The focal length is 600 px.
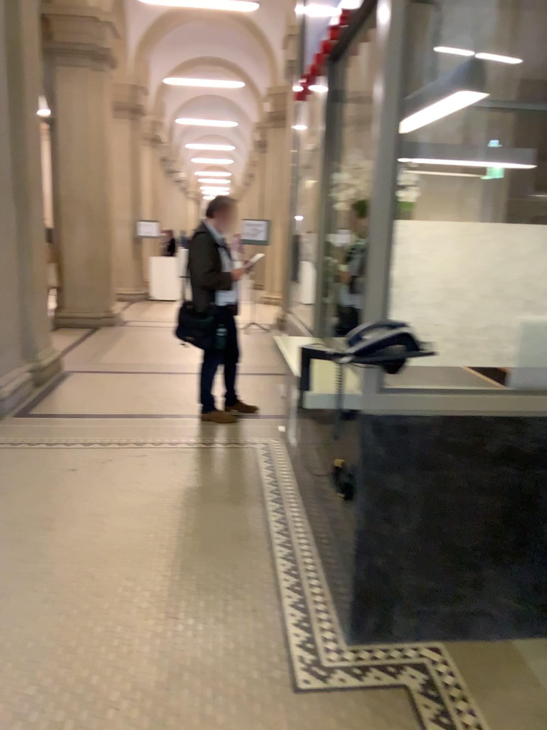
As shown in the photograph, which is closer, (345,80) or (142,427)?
(345,80)

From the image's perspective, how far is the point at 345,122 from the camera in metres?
3.09

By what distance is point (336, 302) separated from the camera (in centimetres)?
369

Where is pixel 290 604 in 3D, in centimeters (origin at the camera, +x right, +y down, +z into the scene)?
(7, 101, 252)

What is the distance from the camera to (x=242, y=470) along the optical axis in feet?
13.2

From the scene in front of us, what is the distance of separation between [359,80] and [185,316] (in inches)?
95.5

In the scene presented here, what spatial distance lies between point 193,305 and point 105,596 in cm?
268

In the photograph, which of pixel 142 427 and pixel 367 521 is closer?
pixel 367 521

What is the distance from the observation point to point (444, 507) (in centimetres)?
223

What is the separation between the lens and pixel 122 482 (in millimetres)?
3738

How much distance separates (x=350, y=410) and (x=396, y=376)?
214 millimetres

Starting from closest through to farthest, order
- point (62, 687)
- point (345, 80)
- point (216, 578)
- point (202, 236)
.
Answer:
point (62, 687)
point (216, 578)
point (345, 80)
point (202, 236)

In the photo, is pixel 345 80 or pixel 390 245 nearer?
pixel 390 245

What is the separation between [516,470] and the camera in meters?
2.22

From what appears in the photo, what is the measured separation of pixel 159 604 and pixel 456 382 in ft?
4.94

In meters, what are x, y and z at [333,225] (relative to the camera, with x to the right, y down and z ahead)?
(0.36, -0.84, 3.67)

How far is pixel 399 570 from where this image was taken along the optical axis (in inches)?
89.4

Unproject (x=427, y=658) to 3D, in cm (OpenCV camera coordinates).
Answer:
(57, 110, 224)

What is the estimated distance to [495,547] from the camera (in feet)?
7.50

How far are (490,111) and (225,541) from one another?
10.9 ft

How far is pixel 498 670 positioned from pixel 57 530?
84.6 inches

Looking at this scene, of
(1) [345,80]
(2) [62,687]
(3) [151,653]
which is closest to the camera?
(2) [62,687]

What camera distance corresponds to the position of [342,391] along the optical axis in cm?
207
